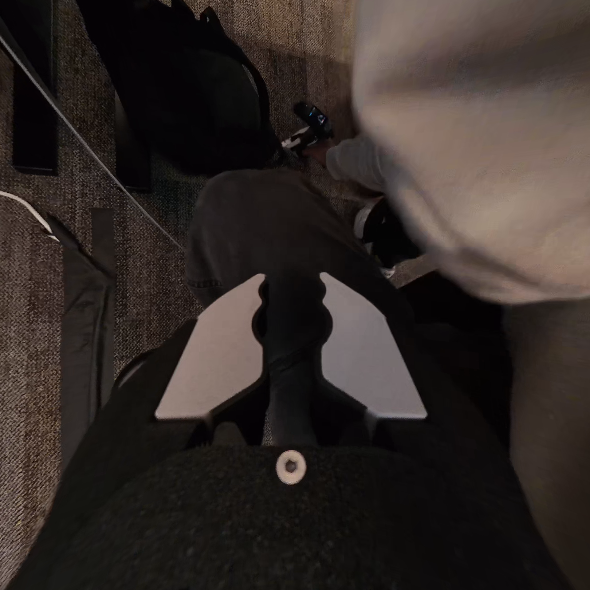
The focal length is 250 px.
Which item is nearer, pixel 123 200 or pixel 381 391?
pixel 381 391

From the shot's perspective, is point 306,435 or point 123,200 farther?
point 123,200

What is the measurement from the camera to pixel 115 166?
2.146 ft

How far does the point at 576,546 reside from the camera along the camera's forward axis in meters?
0.105

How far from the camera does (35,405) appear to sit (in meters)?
0.585

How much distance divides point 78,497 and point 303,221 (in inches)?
8.55

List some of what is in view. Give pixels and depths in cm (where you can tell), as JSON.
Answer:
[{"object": "black bag", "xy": [178, 96], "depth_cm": 56.1}, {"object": "white cable", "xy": [29, 208]}]

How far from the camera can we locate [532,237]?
0.335ft

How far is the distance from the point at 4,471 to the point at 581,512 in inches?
37.61

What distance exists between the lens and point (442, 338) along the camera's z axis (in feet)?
0.684

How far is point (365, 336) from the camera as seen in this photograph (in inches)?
3.38

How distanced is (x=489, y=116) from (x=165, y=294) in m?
0.734

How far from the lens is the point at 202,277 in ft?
0.785

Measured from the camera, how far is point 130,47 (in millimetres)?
508

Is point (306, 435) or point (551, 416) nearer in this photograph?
point (551, 416)

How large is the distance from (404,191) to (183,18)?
741 millimetres

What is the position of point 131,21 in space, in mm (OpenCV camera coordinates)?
(-323, -541, 489)

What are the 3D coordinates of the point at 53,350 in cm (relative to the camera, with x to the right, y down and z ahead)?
(-58.6, 13.4, 60.1)
